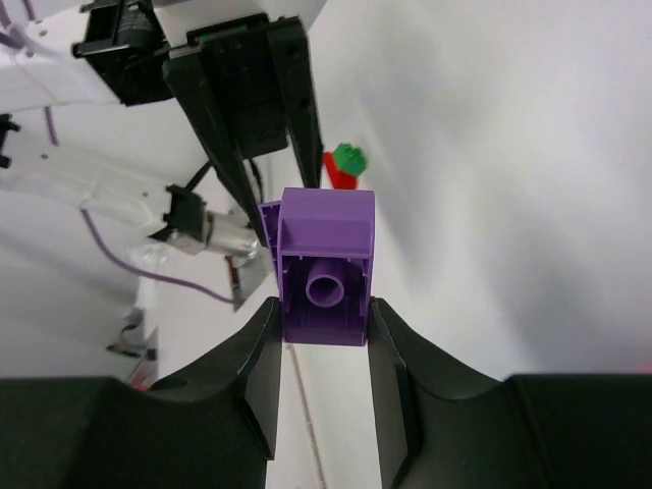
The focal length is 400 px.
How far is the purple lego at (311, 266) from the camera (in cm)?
13.1
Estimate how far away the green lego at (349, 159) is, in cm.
49.1
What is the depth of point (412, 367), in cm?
8.3
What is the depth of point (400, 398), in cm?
8.0
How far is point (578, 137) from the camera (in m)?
0.303
